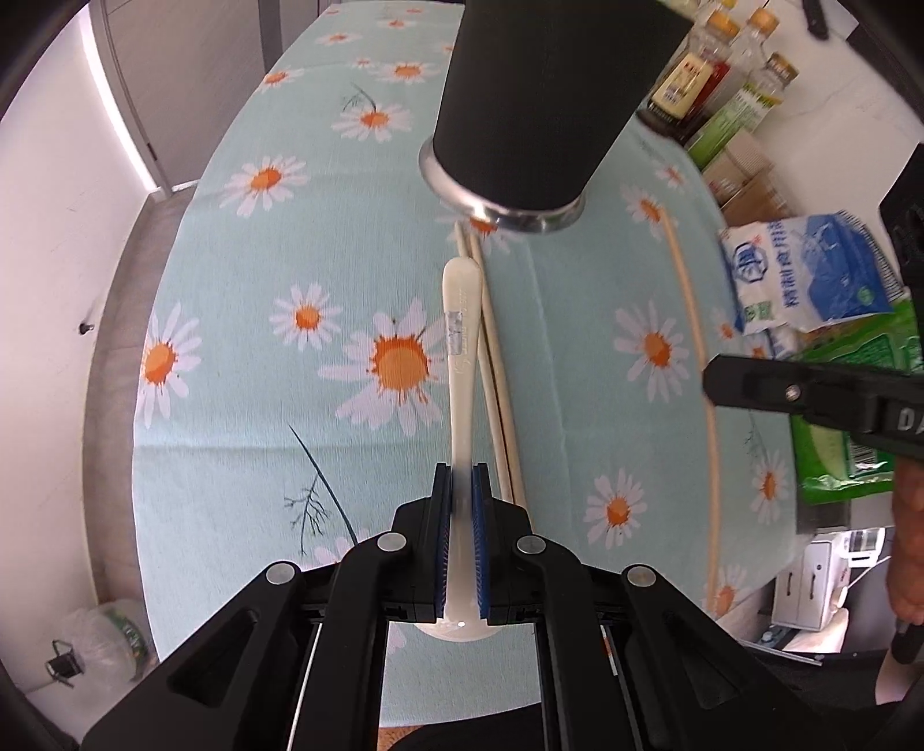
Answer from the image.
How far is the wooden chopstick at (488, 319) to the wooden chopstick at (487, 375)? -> 0.030 m
